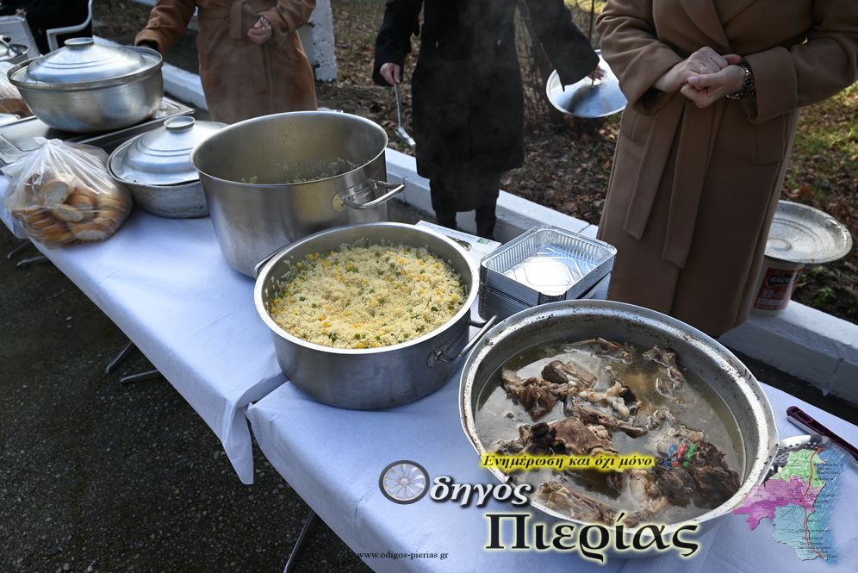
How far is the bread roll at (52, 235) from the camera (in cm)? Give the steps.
Edge pixels: (31, 234), (73, 240)
Physical span: about 19.1 cm
Span in the image = sqrt((73 - 31)^2 + (240 - 234)^2) = 42 px
Focal length: about 530 px
Distance from the camera = focal length * physical span / span in the image = 530 * 19.1 / 42 = 241.0 cm
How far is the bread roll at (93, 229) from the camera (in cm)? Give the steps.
Edge pixels: (72, 234), (119, 224)
Physical span: about 21.3 cm
Span in the image = sqrt((119 - 72)^2 + (234 - 224)^2) = 48 px
Distance from the camera = focal length * physical span / span in the image = 530 * 21.3 / 48 = 235.2 cm
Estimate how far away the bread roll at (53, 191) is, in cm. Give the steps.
Edge pixels: (39, 190), (72, 190)
Physical span: about 14.2 cm
Span in the image = 72 - 39 = 33 px
Distance from the camera = focal length * physical span / span in the image = 530 * 14.2 / 33 = 228.1 cm
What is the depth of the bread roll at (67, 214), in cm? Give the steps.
Edge pixels: (53, 209), (84, 219)
Physical span: about 14.1 cm
Span in the image = sqrt((84 - 53)^2 + (219 - 209)^2) = 33 px
Distance from the camera = focal length * physical span / span in the image = 530 * 14.1 / 33 = 226.5 cm
